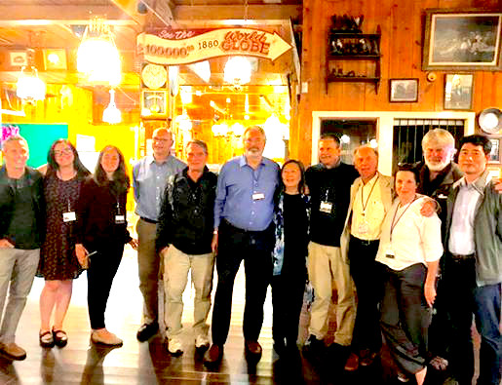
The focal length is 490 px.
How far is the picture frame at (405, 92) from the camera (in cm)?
528.5
